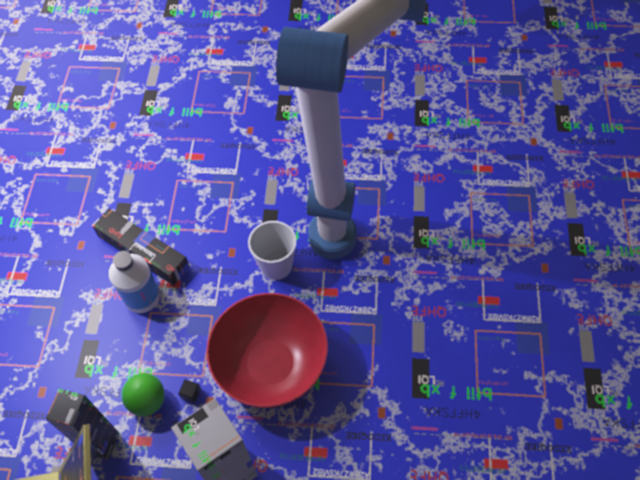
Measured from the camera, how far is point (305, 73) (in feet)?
2.69

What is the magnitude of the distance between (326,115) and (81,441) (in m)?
0.54

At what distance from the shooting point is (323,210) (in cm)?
121.7

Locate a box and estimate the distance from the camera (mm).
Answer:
[79, 414], 1024 mm

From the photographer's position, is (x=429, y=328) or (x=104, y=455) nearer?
(x=104, y=455)

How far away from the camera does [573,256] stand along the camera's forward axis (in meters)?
1.32

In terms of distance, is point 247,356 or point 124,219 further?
point 124,219

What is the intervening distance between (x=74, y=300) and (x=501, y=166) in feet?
2.68

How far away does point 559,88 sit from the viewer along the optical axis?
151.7 centimetres

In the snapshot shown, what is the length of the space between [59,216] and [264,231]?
40.3cm

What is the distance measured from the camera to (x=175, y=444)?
117.6 centimetres

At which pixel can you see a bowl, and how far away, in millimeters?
(266, 350), 1246 millimeters

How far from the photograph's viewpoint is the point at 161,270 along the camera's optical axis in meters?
1.29

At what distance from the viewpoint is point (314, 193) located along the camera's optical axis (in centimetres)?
121.1

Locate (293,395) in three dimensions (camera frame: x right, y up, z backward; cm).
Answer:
(-4.2, -24.4, -118.2)

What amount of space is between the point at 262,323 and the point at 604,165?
0.71 m

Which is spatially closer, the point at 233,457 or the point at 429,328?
the point at 233,457

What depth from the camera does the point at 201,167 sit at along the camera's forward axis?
1.44m

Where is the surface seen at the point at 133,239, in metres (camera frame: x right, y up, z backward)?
(-0.327, 0.001, -1.319)
